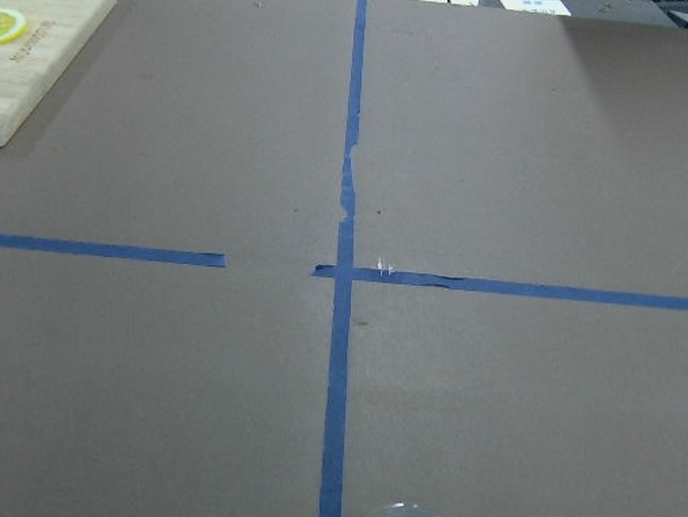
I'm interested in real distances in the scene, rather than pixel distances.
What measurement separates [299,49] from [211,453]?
0.393m

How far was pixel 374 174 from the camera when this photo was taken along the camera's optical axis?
44.8 centimetres

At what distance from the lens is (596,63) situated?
1.966 feet

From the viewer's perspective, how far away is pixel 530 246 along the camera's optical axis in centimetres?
41.0

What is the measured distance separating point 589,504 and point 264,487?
0.148 m

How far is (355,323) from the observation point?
351 millimetres

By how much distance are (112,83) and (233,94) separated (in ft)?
0.315

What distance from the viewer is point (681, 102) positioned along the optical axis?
0.562 metres

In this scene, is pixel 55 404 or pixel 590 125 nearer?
pixel 55 404

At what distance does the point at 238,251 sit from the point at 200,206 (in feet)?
0.160

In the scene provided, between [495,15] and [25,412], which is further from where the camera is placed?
[495,15]

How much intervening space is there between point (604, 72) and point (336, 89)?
25.8 cm

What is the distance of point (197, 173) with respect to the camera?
0.430m

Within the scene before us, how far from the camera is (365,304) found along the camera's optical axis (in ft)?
1.187

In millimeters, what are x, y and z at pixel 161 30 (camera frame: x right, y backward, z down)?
(-165, -565, -206)

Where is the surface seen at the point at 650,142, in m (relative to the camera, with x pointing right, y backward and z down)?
(0.248, -0.512, -0.094)

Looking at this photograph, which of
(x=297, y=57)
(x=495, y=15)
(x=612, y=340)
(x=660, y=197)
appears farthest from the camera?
(x=495, y=15)

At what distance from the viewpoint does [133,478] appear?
0.278 meters

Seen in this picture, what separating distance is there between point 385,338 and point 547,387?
0.290 feet

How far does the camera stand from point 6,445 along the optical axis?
0.924 feet

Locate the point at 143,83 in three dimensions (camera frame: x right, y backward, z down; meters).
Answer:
(-0.161, -0.501, -0.140)

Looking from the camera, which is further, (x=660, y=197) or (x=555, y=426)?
(x=660, y=197)

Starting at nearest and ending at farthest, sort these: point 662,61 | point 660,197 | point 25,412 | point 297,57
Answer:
point 25,412
point 660,197
point 297,57
point 662,61
